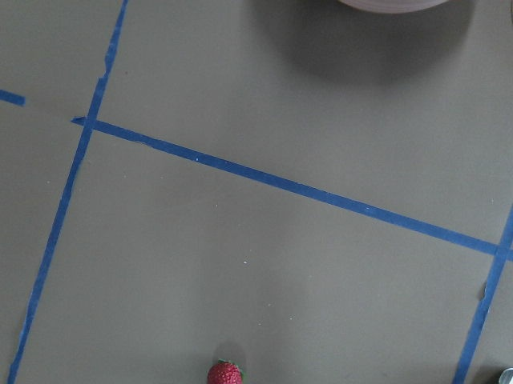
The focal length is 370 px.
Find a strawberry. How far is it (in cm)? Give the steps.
Pixel: (225, 372)
Edge pixels: (209, 372), (241, 372)
Span in pixels = 241 − 209 = 32 px
True span ≈ 2.9 cm
Depth = focal length × true span ÷ span in pixels = 370 × 2.9 ÷ 32 = 33.5 cm
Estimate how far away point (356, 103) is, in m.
0.336
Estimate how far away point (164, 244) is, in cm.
35.2
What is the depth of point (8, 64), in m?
0.368
